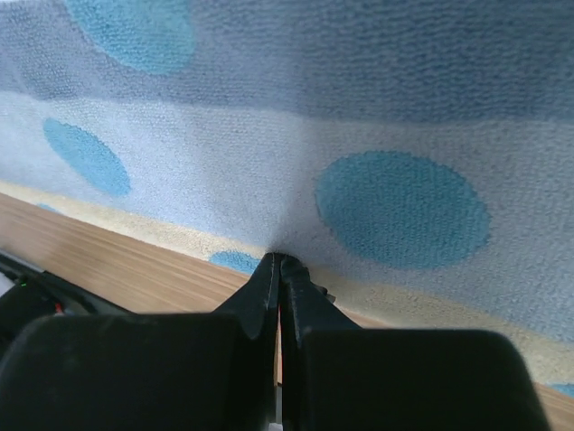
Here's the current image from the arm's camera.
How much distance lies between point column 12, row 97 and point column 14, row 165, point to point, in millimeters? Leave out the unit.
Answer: 71
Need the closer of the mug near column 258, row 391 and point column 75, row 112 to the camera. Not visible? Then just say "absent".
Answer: absent
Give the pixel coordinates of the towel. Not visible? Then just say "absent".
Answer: column 314, row 135
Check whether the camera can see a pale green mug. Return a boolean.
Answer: False
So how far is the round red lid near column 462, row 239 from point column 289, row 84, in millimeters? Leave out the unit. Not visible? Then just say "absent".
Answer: absent
